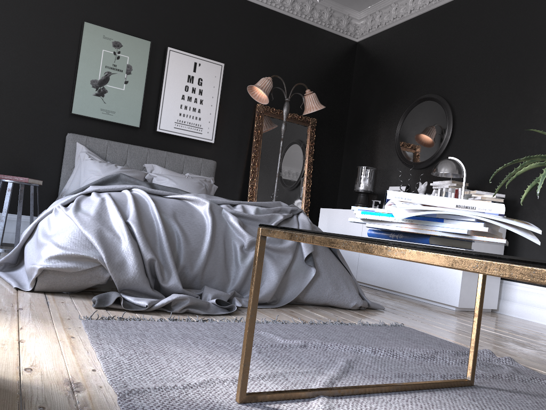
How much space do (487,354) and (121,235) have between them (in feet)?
7.26

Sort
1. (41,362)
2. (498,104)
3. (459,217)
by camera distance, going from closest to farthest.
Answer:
1. (459,217)
2. (41,362)
3. (498,104)

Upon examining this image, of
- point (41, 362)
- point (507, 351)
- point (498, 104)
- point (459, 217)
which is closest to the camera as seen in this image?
point (459, 217)

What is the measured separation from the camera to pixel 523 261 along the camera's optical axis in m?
0.71

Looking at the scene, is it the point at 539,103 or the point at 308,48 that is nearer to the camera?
the point at 539,103

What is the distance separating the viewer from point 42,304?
248cm

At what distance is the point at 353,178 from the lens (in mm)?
6940

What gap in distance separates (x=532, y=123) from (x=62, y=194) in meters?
4.84

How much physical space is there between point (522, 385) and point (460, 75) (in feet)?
13.9

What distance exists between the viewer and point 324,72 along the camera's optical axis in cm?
700

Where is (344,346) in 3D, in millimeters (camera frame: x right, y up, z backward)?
(347, -642, -2305)

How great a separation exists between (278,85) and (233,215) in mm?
3722

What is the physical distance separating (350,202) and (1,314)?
17.6ft

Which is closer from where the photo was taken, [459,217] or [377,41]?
[459,217]

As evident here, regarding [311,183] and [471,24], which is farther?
[311,183]

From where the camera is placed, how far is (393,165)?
20.4 ft

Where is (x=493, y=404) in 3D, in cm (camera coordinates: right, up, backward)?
(83, -71, -177)

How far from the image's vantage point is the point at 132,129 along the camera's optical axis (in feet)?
18.7

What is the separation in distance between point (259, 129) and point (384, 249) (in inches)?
221

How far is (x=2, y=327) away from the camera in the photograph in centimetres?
197

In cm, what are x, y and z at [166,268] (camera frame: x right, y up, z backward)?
(-66, -33, -293)

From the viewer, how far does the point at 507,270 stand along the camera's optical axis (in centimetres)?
73

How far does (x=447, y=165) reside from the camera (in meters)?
4.61
